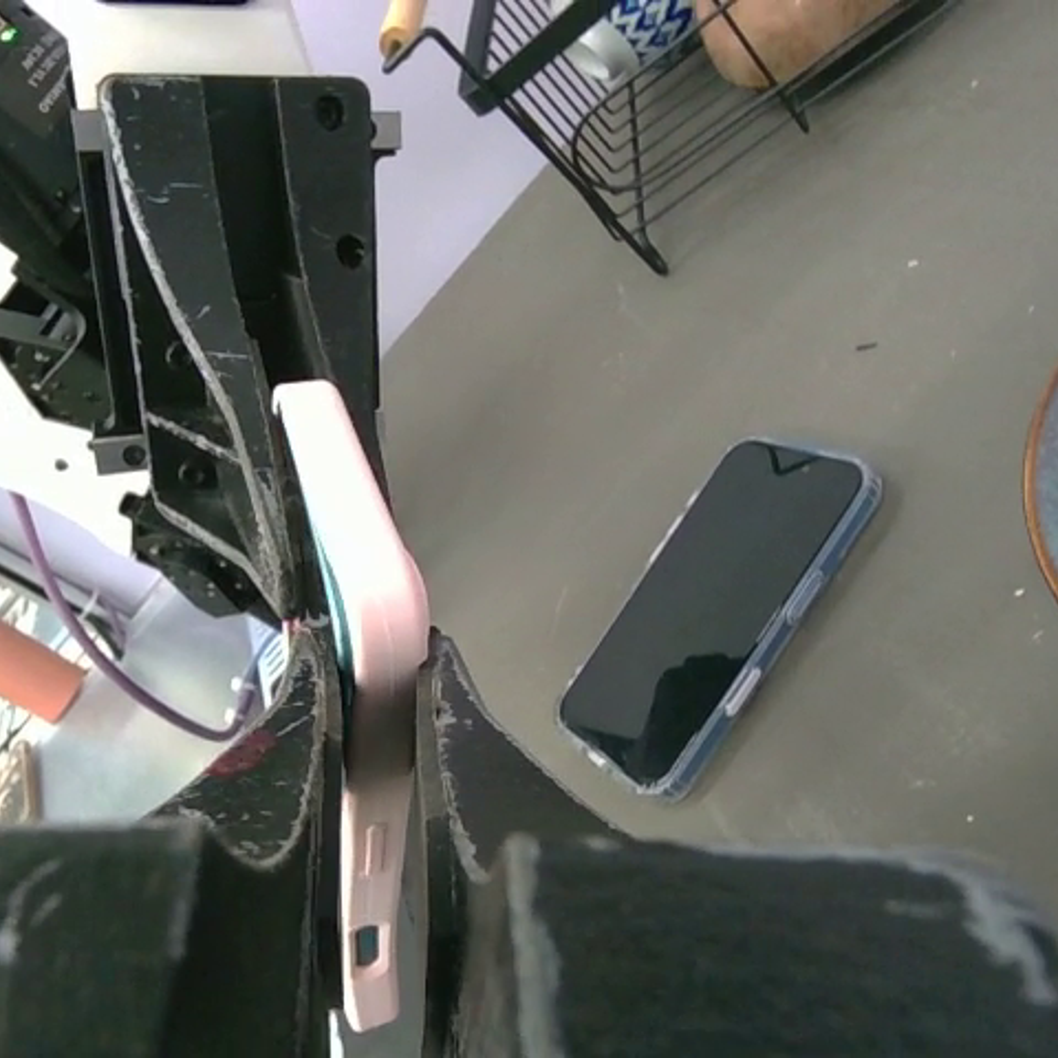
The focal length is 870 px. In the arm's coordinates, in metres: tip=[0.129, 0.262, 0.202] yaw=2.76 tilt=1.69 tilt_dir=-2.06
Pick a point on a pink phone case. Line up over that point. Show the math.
Pink phone case: at (378, 578)
Where the gripper would land: (392, 653)
Offset right in the image ~ 0.019 m
Offset up in the image ~ -0.012 m (measured parallel to the ground, though from here the point appears above the landing spot)
Image right, in the arm's axes = (cos(yaw), sin(yaw)) = (cos(2.76), sin(2.76)) = (-0.928, 0.372)
Image up, in the arm's axes = (-sin(yaw), cos(yaw)) = (-0.372, -0.928)
Move = offset right * image right + offset up * image up = 0.019 * (-0.928, 0.372) + (-0.012) * (-0.372, -0.928) = (-0.013, 0.018) m
Goal = tip + move = (0.129, 0.262) + (-0.013, 0.018) = (0.116, 0.280) m
Distance to move = sqrt((-0.013)**2 + 0.018**2) = 0.022 m
Lined up before moving (within 0.02 m)? 0.022 >= 0.02, so no
